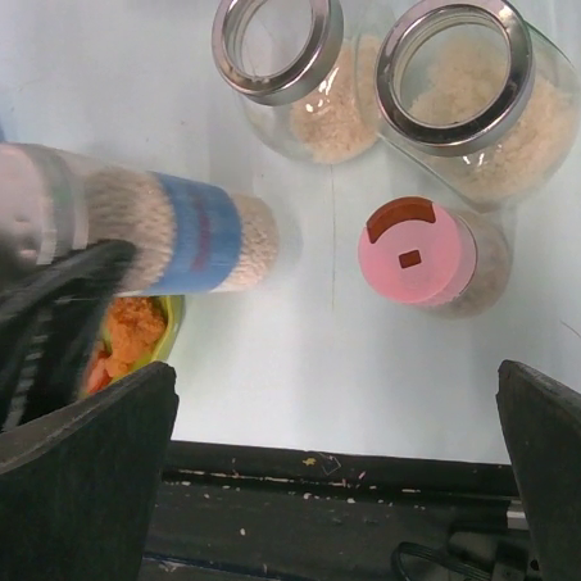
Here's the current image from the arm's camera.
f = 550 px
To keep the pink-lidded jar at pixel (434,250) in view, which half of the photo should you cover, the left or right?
left
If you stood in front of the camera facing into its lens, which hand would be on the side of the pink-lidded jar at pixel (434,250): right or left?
left
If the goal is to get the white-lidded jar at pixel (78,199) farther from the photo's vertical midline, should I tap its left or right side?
right
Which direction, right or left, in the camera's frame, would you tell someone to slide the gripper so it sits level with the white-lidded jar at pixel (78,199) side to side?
left
